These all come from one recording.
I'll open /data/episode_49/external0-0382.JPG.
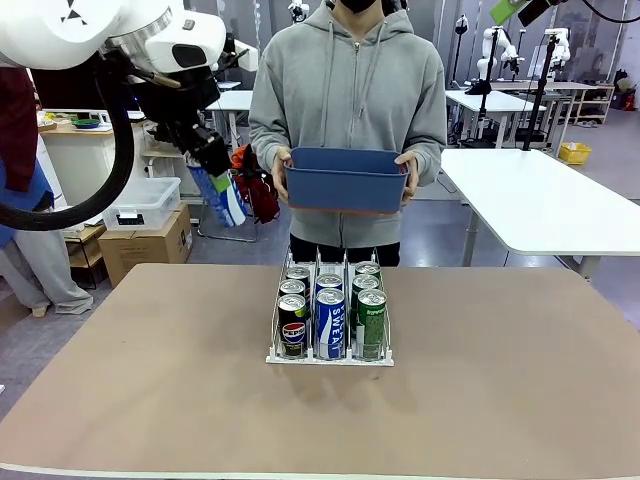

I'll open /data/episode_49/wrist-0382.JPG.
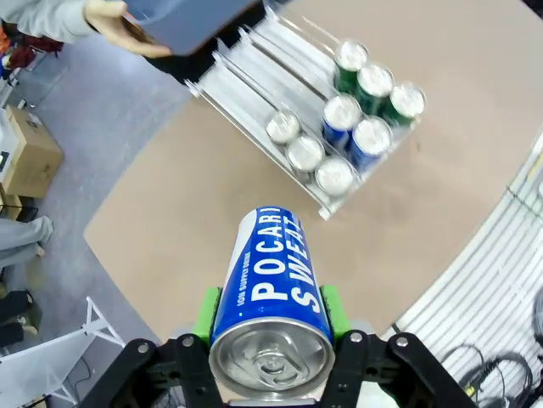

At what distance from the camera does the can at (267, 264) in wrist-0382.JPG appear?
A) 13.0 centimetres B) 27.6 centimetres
A
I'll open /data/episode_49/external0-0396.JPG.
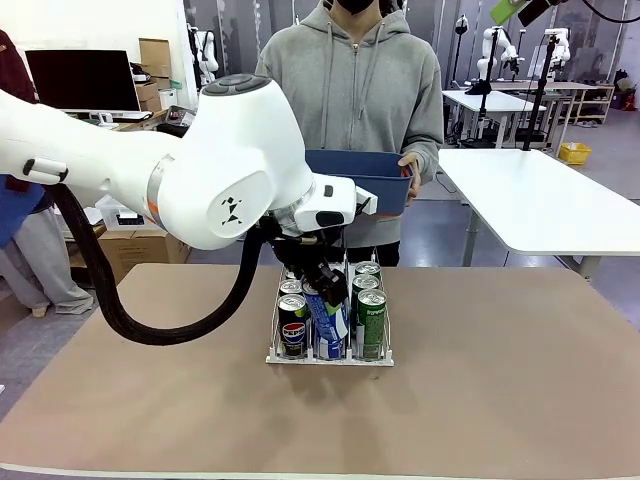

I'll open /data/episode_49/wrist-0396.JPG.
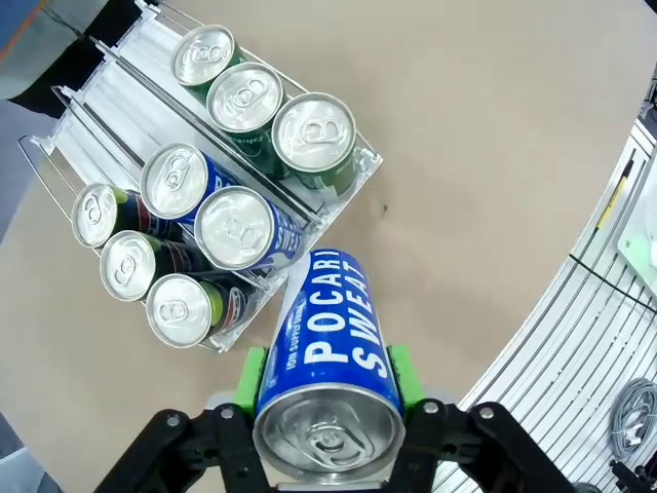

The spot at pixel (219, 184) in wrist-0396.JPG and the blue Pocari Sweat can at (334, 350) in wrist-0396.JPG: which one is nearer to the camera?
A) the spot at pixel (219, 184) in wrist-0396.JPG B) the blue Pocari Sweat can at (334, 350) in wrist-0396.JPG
B
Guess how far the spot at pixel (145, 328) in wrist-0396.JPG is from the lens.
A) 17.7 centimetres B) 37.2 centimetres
B
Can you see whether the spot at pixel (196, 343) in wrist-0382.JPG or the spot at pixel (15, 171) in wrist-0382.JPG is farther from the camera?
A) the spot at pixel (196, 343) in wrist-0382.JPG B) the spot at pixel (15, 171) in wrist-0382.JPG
B
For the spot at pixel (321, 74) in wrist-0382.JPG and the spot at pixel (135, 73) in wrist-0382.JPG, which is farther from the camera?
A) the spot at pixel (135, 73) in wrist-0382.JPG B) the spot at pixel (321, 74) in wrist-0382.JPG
A
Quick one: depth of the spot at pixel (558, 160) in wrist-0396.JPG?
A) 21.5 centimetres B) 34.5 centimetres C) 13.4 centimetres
B
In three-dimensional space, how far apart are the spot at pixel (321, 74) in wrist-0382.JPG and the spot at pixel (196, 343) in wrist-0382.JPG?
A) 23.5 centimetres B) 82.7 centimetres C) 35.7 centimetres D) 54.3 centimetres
D
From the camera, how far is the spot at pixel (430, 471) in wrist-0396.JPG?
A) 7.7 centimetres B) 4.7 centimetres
A
